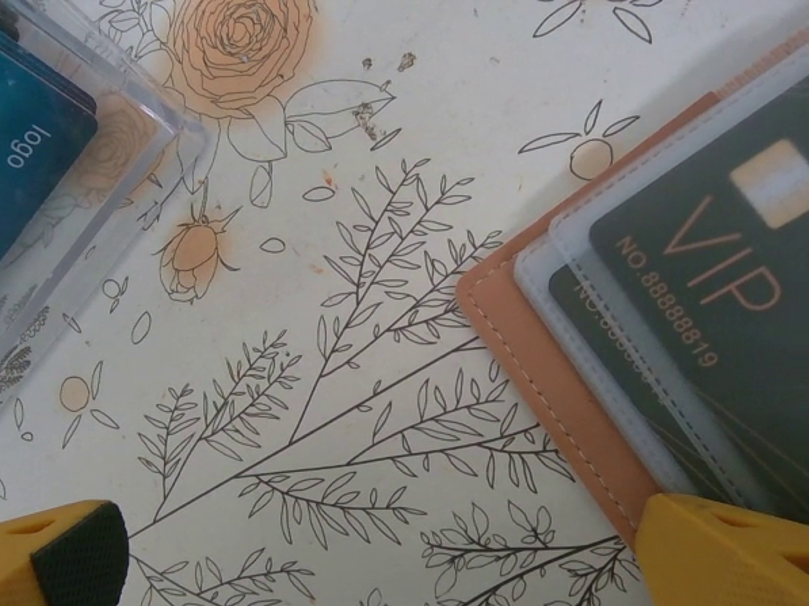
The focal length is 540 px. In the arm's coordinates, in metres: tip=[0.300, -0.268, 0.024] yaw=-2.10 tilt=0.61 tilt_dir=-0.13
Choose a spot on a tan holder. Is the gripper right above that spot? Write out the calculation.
Tan holder: at (558, 393)
Spot straight below the gripper: (402, 504)
Error right in the image ≈ 0.031 m
Error up in the image ≈ 0.023 m
Image right, in the arm's axes = (cos(yaw), sin(yaw)) = (cos(-2.10), sin(-2.10)) = (-0.505, -0.863)
Image up, in the arm's axes = (-sin(yaw), cos(yaw)) = (0.863, -0.505)
Move = error right × image right + error up × image up = 0.031 × (-0.505, -0.863) + 0.023 × (0.863, -0.505) = (0.004, -0.038) m
New position = tip + move = (0.300, -0.268) + (0.004, -0.038) = (0.304, -0.306) m
Distance to move = √(0.004² + (-0.038)²) = 0.038 m
Lined up (within 0.02 m)? 0.038 ≥ 0.02, so no
